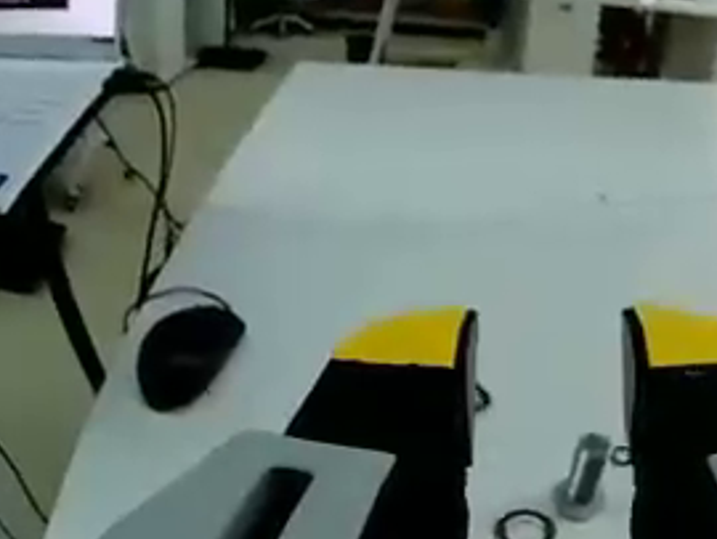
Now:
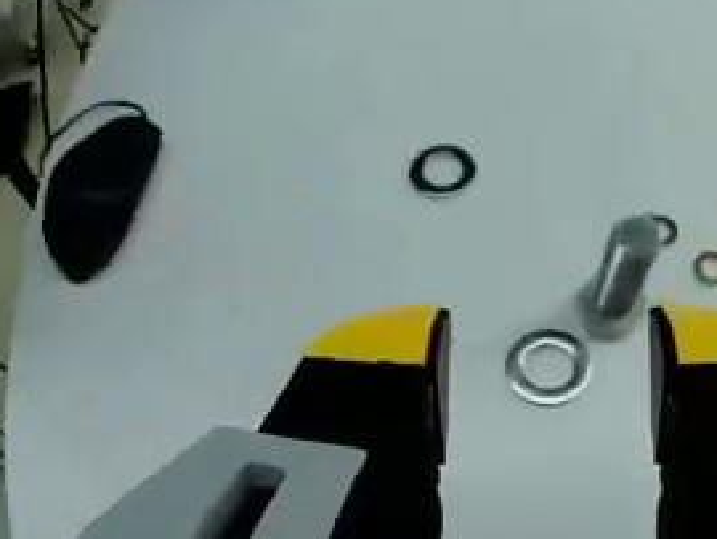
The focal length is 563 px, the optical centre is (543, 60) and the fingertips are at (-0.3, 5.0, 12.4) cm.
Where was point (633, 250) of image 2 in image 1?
[594, 455]
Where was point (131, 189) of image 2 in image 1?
[213, 360]
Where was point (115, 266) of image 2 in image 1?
[191, 410]
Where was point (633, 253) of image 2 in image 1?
[594, 457]
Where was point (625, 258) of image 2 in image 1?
[588, 461]
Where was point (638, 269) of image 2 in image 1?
[597, 468]
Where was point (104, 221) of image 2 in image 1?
[188, 376]
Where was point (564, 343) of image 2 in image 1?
[539, 520]
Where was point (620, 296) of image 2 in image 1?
[584, 489]
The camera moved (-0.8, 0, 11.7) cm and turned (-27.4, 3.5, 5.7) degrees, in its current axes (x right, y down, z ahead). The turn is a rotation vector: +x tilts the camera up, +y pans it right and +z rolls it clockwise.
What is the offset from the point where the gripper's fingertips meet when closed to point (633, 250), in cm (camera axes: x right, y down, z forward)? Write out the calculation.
Match in image 1: (594, 455)
Lens distortion: too large to triangulate
Depth ≈ 19.4 cm
Right of the camera ≈ 3.2 cm
Down from the camera ≈ 6.9 cm
From the fingertips = (right, down, depth) - fingertips = (3.2, 6.9, 19.4) - (-0.3, 5.0, 12.4) = (3.5, 1.9, 7.0) cm
Between the fingers? no
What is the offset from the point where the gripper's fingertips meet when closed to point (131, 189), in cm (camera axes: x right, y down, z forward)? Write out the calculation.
Match in image 1: (213, 360)
Lens distortion: too large to triangulate
Depth ≈ 25.1 cm
Right of the camera ≈ -23.5 cm
Down from the camera ≈ 7.4 cm
From the fingertips = (right, down, depth) - fingertips = (-23.5, 7.4, 25.1) - (-0.3, 5.0, 12.4) = (-23.2, 2.4, 12.7) cm
Between the fingers? no
